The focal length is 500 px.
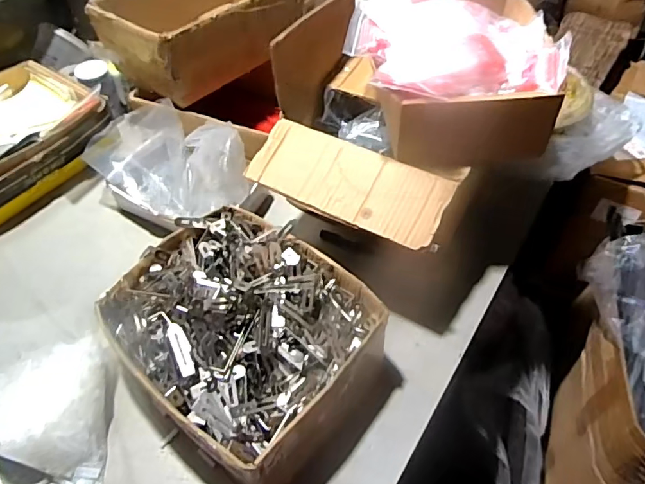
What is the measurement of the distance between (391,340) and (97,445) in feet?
1.375

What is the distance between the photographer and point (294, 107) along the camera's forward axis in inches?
31.09

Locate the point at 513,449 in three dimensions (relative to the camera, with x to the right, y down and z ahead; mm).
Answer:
(365, 397, 979)

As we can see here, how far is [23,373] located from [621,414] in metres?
0.833

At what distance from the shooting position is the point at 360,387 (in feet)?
2.139

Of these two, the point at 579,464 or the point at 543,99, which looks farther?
the point at 579,464

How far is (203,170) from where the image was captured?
83.2 cm

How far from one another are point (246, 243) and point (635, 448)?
0.605 m

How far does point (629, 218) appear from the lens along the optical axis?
3.549 feet

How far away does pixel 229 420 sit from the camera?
0.588 m

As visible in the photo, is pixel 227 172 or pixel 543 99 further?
pixel 227 172

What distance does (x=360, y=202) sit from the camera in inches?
27.29

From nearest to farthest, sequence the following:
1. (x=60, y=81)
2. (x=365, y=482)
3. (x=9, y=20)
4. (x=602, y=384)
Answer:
(x=365, y=482) → (x=602, y=384) → (x=60, y=81) → (x=9, y=20)

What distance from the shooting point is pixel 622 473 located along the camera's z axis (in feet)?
2.443

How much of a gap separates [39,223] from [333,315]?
0.577 meters

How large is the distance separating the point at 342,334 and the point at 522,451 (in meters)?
0.573

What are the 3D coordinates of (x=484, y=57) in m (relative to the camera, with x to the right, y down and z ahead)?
(0.201, -0.230, 0.629)

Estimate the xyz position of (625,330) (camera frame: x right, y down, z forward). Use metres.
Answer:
(0.460, 0.134, 0.785)

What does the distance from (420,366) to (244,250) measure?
0.974 feet

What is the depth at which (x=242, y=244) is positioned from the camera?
0.678 m

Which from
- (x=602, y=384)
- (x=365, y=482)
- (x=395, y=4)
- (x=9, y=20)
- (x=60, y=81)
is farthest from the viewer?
(x=9, y=20)

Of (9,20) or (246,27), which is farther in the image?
(9,20)

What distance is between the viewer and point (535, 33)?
70.9 cm
